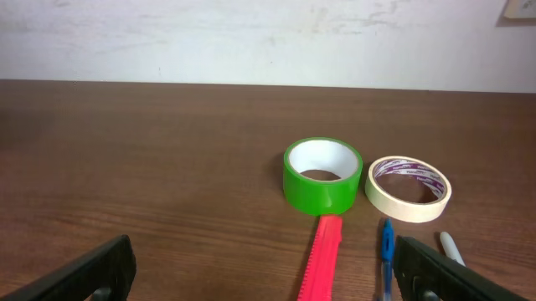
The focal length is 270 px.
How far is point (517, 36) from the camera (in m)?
0.498
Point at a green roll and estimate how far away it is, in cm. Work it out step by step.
Pixel: (319, 196)
Opposite edges: (284, 175), (359, 178)
Apparent span = √((359 - 284)² + (178 - 175)²) = 75 px
Physical span ≈ 8.1 cm
Distance = focal length × physical span / apparent span = 270 × 8.1 / 75 = 29.2 cm
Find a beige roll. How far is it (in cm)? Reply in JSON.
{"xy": [408, 211], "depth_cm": 29.2}
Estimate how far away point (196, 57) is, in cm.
61.0
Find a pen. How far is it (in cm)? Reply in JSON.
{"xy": [388, 235], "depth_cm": 27.7}
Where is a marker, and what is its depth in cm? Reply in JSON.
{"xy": [447, 242], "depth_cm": 26.7}
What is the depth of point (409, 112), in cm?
50.2
